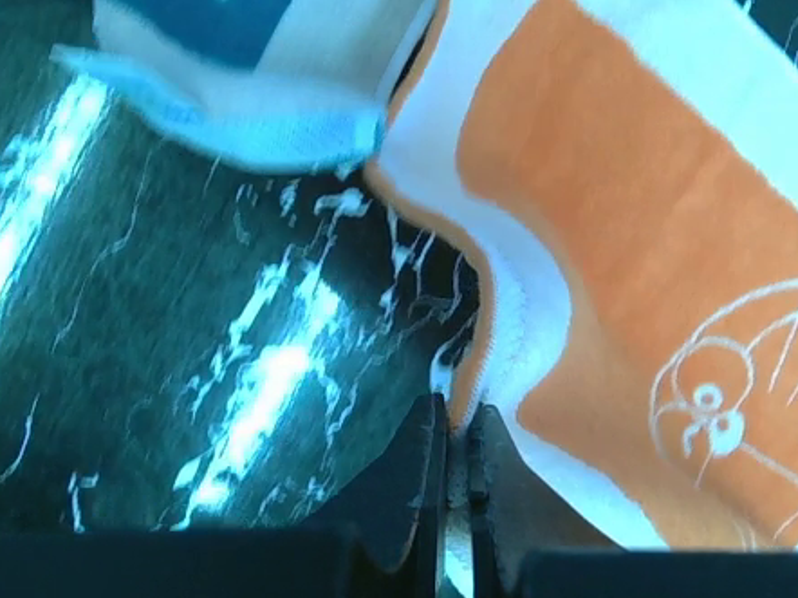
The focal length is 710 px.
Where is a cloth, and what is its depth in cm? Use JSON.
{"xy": [264, 8], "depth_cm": 26.2}
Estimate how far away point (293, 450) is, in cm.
33.7
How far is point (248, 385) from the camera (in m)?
0.319
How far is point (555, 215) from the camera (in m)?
0.339
